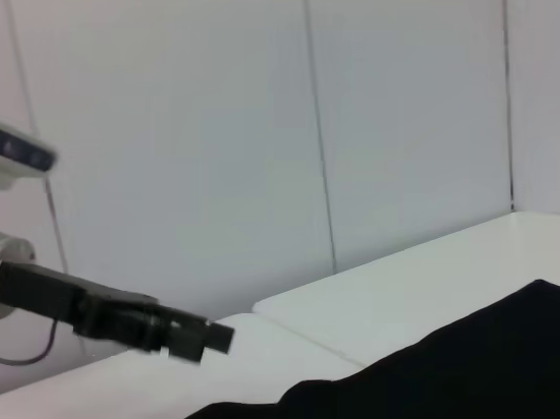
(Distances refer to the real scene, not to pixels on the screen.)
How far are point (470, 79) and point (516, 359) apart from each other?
59.7 cm

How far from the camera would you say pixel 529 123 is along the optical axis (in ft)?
3.612

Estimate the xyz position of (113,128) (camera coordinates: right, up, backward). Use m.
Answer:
(-0.215, 0.105, -0.800)

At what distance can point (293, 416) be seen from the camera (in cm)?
56.6

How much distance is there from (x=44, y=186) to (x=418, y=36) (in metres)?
0.621

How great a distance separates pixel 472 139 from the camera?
1.101 metres

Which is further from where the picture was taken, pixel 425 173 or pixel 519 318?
pixel 425 173

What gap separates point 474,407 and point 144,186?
499mm

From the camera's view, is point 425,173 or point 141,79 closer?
point 141,79

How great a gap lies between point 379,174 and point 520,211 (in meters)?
0.333

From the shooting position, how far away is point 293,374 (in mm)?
658

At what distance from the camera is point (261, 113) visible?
2.934ft

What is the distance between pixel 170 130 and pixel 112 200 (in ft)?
0.399

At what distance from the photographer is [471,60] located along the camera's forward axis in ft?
3.501

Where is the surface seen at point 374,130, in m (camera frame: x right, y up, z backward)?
(0.152, 0.127, -0.996)

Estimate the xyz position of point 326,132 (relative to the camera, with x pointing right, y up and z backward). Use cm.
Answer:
(7.2, 11.9, -95.3)

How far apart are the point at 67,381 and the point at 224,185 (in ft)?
1.087

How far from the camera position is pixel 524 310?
0.730 m

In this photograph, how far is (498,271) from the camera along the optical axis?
88.1cm

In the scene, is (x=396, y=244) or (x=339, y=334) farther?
(x=396, y=244)

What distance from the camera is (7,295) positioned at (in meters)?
0.437

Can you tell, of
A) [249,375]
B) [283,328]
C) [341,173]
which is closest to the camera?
[249,375]

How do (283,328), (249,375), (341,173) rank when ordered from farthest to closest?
(341,173) > (283,328) > (249,375)
